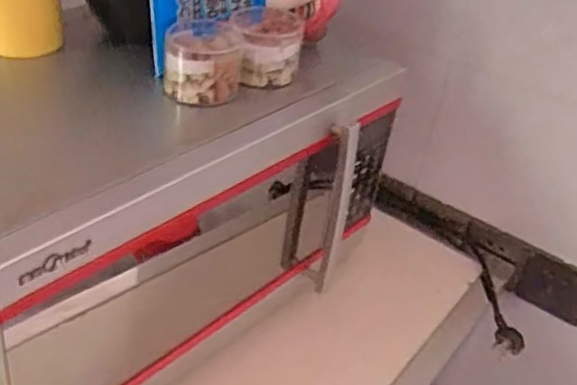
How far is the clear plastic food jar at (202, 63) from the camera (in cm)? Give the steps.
Opposite edges: (203, 20), (203, 107)
Physical size ≈ 8.7 cm
Size in pixels = 107 − 20 = 87 px
Focal length ≈ 660 px
Depth = focal length × physical size ÷ size in pixels = 660 × 8.7 ÷ 87 = 66.0 cm
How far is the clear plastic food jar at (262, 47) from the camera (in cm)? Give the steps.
Opposite edges: (266, 7), (266, 88)
Physical size ≈ 8.6 cm
Size in pixels = 88 − 7 = 81 px
Depth = focal length × physical size ÷ size in pixels = 660 × 8.6 ÷ 81 = 70.1 cm
